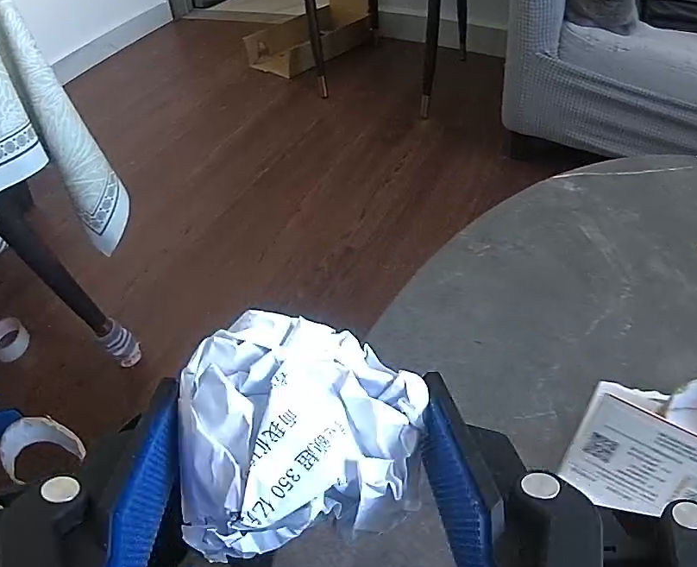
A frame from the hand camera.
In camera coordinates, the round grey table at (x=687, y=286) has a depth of 22.3cm.
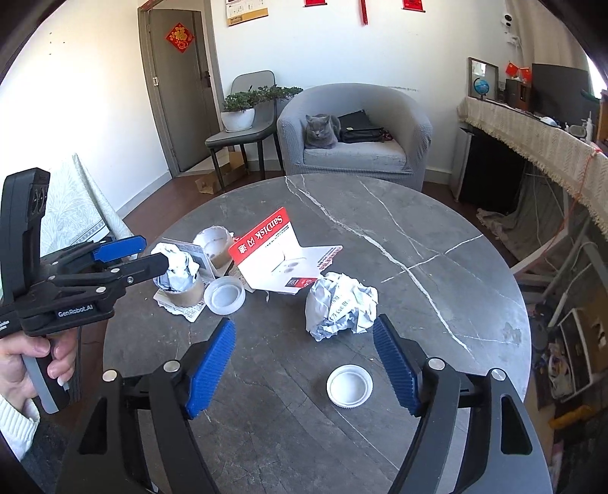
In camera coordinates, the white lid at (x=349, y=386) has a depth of 14.4cm.
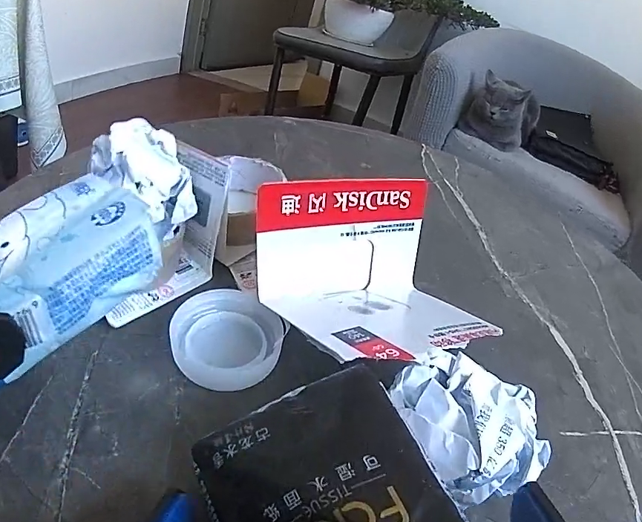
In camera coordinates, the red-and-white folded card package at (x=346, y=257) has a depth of 18.3cm.
